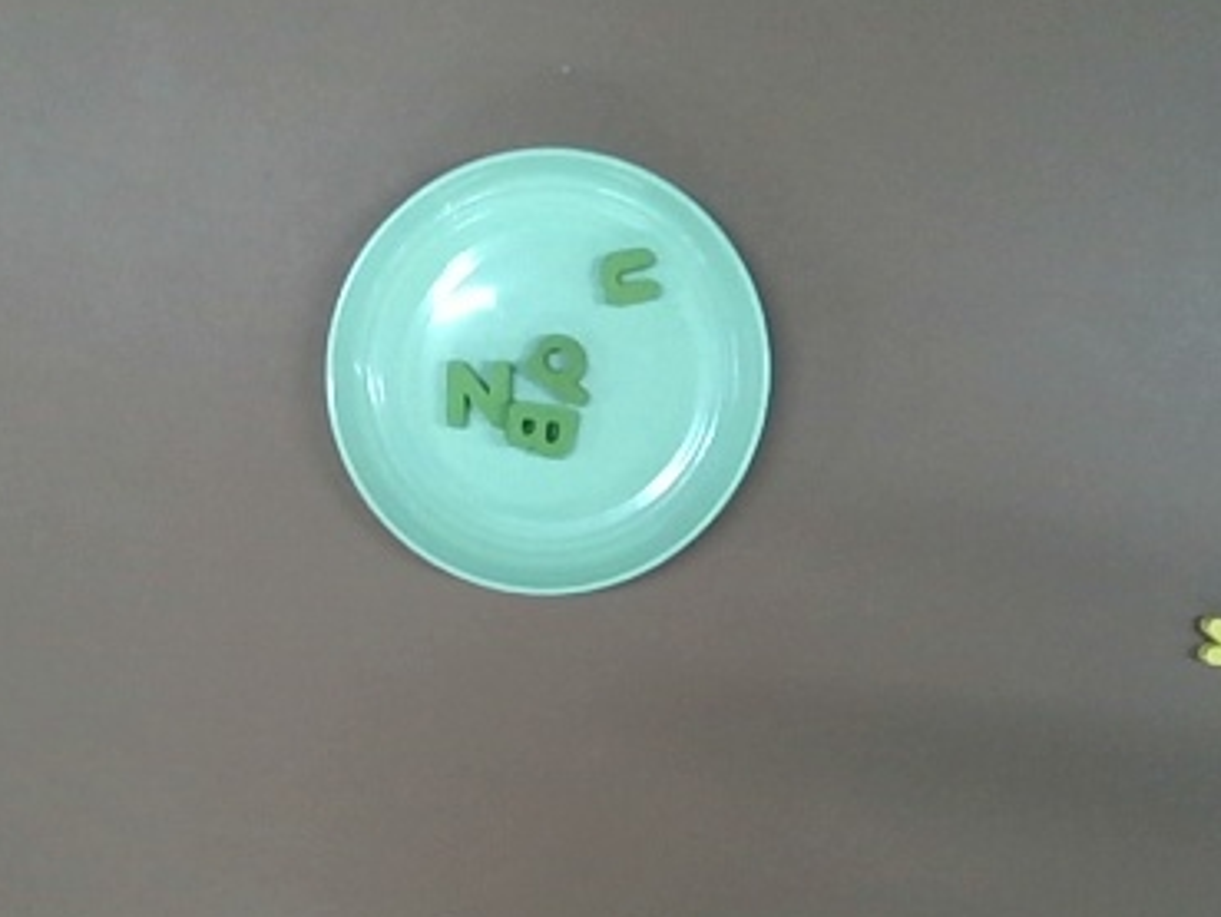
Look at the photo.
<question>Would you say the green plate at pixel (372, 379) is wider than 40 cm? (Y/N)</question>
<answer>N</answer>
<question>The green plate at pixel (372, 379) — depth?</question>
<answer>Approximately 600 mm.</answer>
